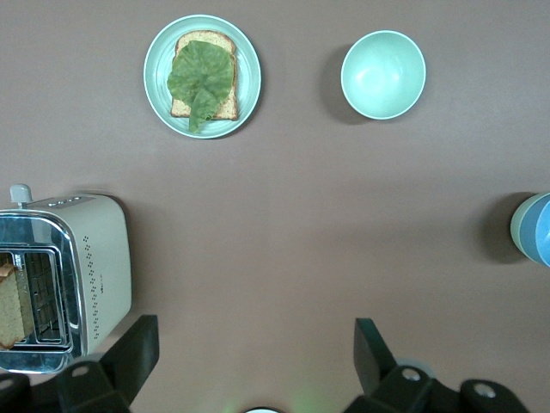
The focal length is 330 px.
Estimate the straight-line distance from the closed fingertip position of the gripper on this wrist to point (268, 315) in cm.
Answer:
52.3

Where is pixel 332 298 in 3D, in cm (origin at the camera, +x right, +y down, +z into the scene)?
(10.7, 17.5, 65.7)

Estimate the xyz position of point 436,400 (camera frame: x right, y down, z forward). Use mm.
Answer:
(48, 57, 99)

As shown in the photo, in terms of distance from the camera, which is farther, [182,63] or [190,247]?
[190,247]

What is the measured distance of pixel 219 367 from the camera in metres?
0.691

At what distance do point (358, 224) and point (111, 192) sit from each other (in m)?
0.470

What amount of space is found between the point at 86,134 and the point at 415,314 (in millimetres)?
715

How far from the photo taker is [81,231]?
0.483 meters

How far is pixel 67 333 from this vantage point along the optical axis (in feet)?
1.620

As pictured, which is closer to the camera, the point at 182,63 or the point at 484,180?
the point at 182,63

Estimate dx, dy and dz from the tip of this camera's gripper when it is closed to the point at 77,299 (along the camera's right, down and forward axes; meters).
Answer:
(-0.278, 0.067, 0.312)

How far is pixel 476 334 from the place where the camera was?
667 millimetres

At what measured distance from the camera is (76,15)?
565 mm

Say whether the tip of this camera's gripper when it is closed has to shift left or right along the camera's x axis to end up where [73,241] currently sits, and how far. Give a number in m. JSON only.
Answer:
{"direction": "left", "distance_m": 0.276}

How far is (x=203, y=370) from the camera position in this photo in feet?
2.274

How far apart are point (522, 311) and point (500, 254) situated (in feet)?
0.435

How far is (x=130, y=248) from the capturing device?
0.644m

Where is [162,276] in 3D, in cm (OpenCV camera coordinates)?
(-22.6, 13.1, 65.5)

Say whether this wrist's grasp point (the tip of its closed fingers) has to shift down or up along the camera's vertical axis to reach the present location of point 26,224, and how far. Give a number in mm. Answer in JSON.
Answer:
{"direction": "up", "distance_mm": 43}

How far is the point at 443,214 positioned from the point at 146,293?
59.5 centimetres

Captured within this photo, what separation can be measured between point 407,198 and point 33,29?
2.376 feet

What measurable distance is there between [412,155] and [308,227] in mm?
230

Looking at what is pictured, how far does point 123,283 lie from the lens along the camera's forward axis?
601mm

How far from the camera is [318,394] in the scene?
69.9cm

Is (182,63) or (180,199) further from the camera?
(180,199)
